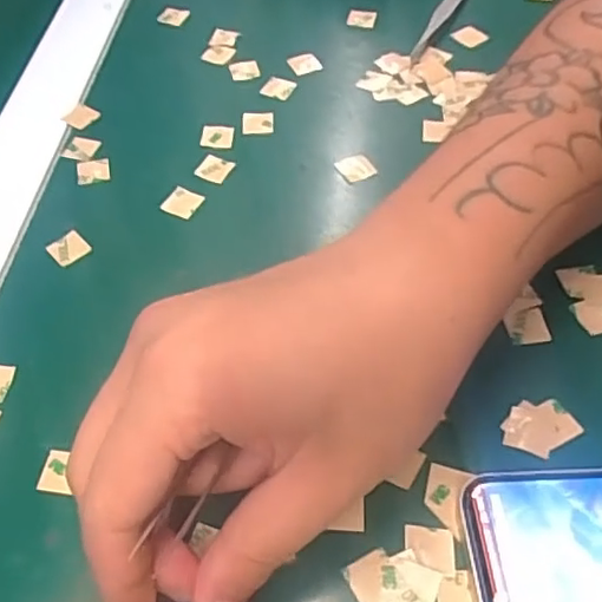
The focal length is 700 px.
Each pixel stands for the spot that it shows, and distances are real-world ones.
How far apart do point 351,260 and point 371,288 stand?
0.014m

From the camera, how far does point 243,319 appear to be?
7.01 inches

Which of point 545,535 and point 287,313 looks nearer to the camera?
point 287,313

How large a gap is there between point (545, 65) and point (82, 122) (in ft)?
0.730

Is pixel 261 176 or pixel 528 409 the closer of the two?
pixel 528 409

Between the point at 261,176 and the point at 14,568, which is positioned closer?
the point at 14,568

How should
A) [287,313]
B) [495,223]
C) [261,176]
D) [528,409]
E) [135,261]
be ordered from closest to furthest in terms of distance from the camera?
[287,313] → [495,223] → [528,409] → [135,261] → [261,176]

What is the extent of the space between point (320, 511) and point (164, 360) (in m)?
0.060

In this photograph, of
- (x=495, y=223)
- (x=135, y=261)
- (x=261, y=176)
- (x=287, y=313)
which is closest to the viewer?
(x=287, y=313)

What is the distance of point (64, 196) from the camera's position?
0.319 metres

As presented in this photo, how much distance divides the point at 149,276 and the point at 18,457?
0.092 metres

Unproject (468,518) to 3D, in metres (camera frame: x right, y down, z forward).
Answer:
(0.051, 0.067, 0.222)

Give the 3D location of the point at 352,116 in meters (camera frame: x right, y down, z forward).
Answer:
(0.025, -0.093, 0.354)

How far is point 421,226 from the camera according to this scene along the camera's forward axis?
20.7 centimetres

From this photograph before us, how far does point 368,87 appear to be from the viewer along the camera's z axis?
367 millimetres

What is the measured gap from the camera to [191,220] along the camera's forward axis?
1.023 ft

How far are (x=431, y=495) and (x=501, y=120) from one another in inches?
4.94

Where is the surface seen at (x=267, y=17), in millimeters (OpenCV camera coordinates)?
(-20, -167, 410)

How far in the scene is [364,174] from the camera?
32.5 centimetres

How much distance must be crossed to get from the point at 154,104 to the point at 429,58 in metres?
0.149

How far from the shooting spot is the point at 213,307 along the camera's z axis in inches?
7.23

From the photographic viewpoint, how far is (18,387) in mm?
259

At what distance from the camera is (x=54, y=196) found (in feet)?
1.048
